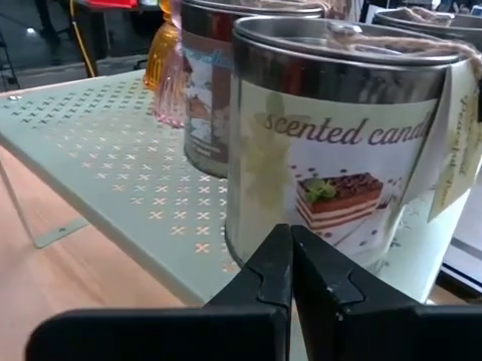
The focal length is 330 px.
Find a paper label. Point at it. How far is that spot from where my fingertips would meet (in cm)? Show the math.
Where the fingertips would meet: at (296, 237), depth ≈ 10.9 cm
Paper label: at (319, 173), depth ≈ 9.7 cm
Forward = object depth - fingertip depth = 9.7 - 10.9 = -1.2 cm
Right of the fingertips ≈ 0.6 cm
Down from the fingertips ≈ -2.1 cm
Straight-line distance = sqrt(forward^2 + right^2 + down^2) = sqrt((-1.2)^2 + 0.6^2 + (-2.1)^2) = 2.5 cm
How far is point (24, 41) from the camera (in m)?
3.192
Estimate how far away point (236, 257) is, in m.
0.136
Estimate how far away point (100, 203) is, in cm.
16.2
